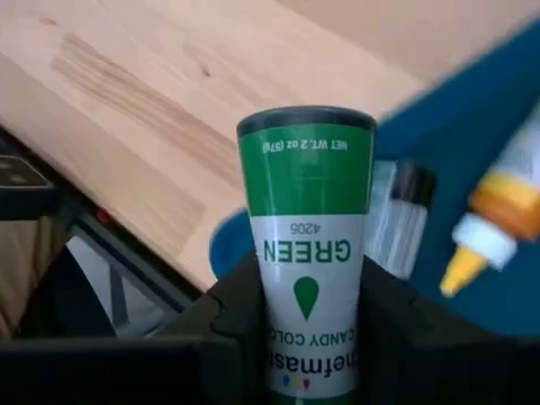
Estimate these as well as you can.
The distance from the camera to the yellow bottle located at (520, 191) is 171mm.
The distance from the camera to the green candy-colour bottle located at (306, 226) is 74mm.
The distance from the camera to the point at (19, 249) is 559mm.
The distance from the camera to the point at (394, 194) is 174mm.
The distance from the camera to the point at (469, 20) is 210mm.
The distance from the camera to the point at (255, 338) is 71mm.
